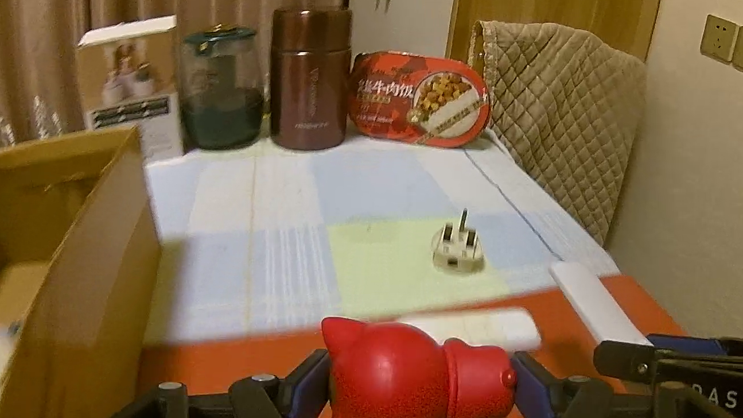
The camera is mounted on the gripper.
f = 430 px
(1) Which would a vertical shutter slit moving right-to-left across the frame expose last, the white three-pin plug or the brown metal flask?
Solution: The brown metal flask
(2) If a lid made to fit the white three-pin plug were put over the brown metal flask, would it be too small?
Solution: Yes
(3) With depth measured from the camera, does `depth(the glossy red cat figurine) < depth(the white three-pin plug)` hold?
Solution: Yes
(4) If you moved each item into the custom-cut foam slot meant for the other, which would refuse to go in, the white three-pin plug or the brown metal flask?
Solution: The brown metal flask
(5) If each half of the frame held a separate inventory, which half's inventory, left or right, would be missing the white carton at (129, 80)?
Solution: Right
